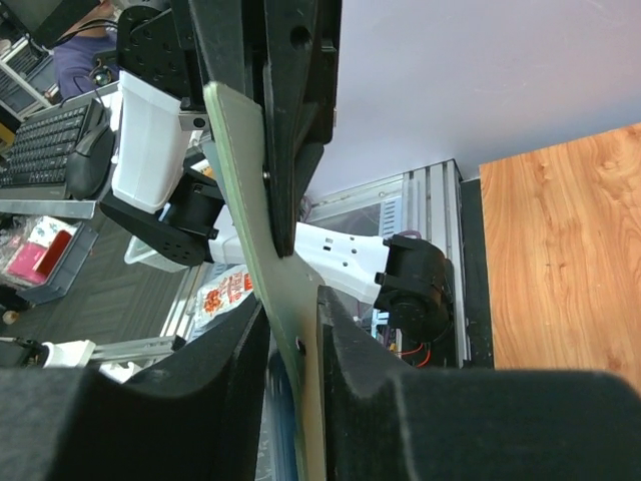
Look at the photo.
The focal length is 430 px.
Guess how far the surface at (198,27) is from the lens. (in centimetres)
Its depth is about 16 centimetres.
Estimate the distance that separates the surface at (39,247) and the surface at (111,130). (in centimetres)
I get 315 centimetres.
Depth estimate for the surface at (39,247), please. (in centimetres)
I'd estimate 311 centimetres.
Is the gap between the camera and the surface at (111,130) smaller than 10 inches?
No.
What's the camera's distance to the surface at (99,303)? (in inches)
About 109 inches from the camera.
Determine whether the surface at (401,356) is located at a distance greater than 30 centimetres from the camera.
Yes.
